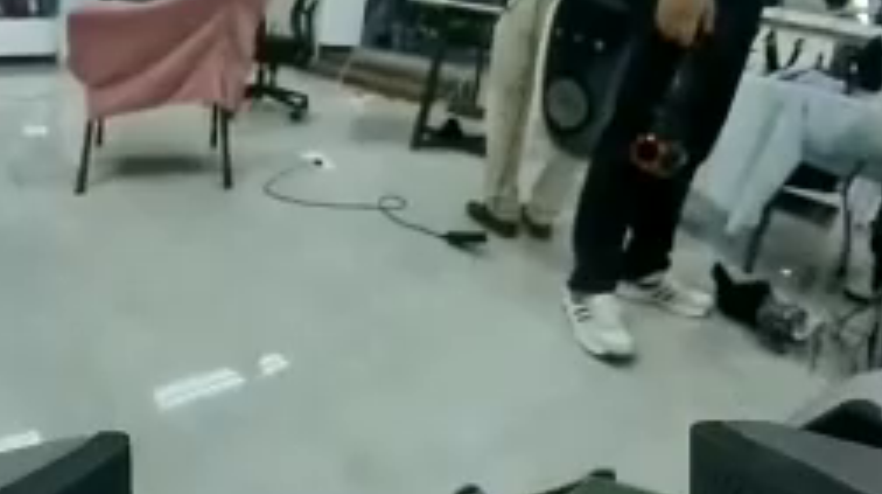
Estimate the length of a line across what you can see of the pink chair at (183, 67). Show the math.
Actual size ≈ 61.7 cm
Edges: (71, 70), (257, 66)
Apparent size = √((257 - 71)² + (70 - 66)²) = 186 px
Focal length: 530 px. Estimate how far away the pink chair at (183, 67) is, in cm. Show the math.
Distance from the camera = focal length · actual size / apparent size = 530 · 61.7 / 186 = 175.8 cm
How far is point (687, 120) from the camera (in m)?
0.95
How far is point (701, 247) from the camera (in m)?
1.81
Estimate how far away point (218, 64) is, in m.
1.70
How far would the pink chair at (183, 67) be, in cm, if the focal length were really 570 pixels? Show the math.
Distance from the camera = focal length · actual size / apparent size = 570 · 61.7 / 186 = 189.1 cm
